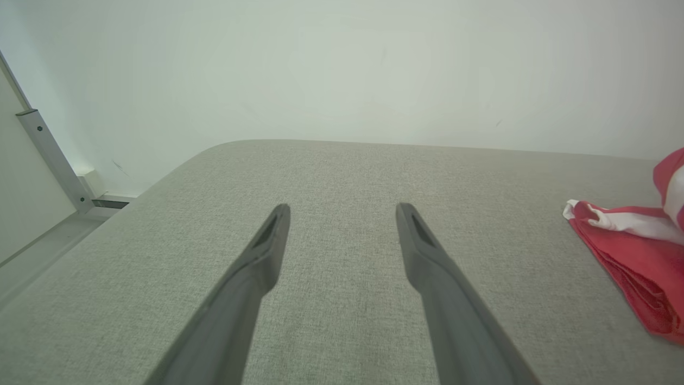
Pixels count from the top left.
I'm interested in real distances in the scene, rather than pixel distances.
| distance pixel 511,179 to pixel 538,223 | 0.098 m |
| depth reading for pixel 176,83 | 0.672 m |
| pixel 511,179 z distance from camera | 0.350 m |
| larger camera distance pixel 538,223 or pixel 551,48 | Pixel 551,48 |
